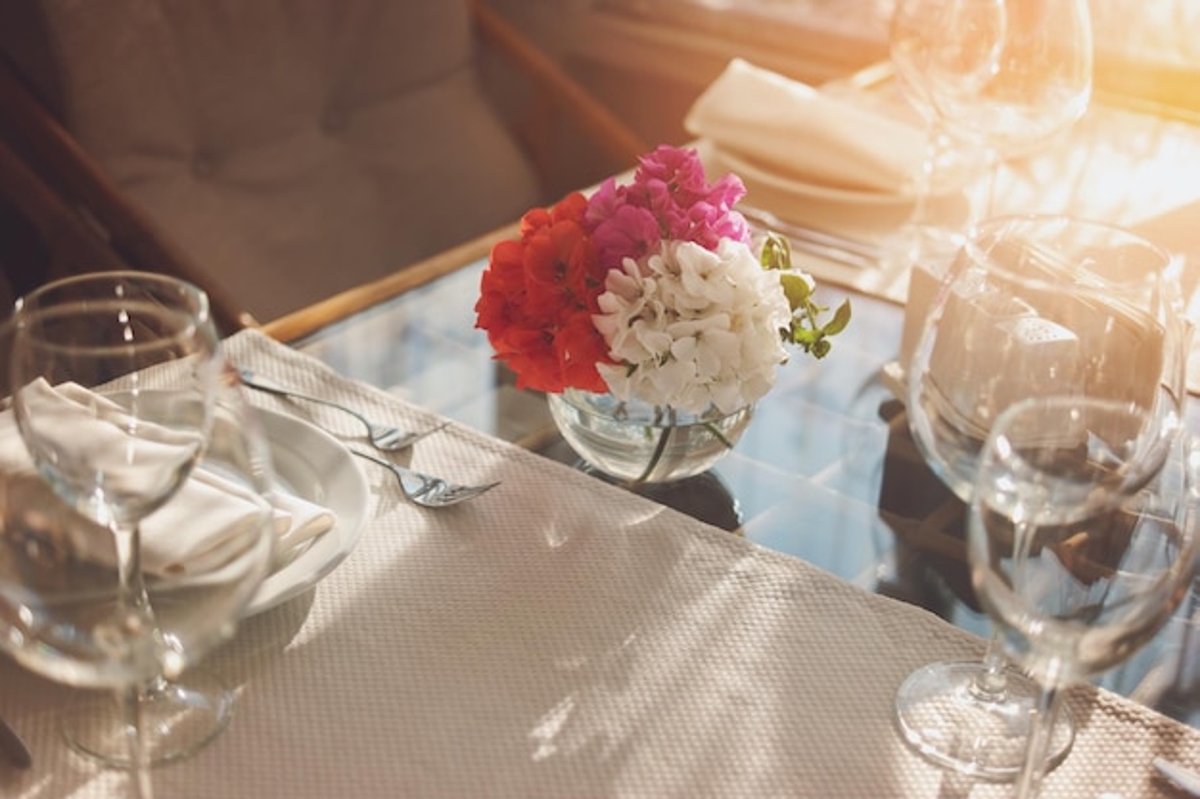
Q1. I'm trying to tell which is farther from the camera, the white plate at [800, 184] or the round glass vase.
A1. the white plate

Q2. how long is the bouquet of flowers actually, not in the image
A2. 0.18 metres

